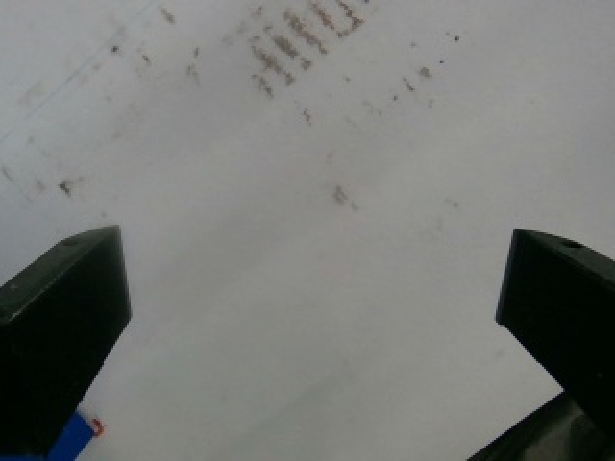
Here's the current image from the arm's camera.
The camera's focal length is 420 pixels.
What's the z-distance of the spot at (52, 185) from the camera? Roughly is fine. Tell me briefly. Roughly 21 cm.
Depth reading at the spot at (66, 75)? Roughly is fine. Tell me briefly. 20 cm, roughly.
Distance of the spot at (439, 302) from the lens? Roughly is fine. Tell me briefly. About 23 cm.
If you stretched a string from the spot at (66, 75) straight to the spot at (467, 379), how long would it be? Roughly is fine. Tell me briefly. 27 cm
Find the depth of the spot at (431, 152). Roughly is fine. Tell me briefly. Maybe 22 cm.
how far between the spot at (170, 375) and the spot at (300, 95)
Roughly is fine. Answer in a sentence. I get 16 cm.
Estimate how far from the lens the spot at (467, 379) is. Roughly is fine. Answer in a sentence. Its depth is about 24 cm.
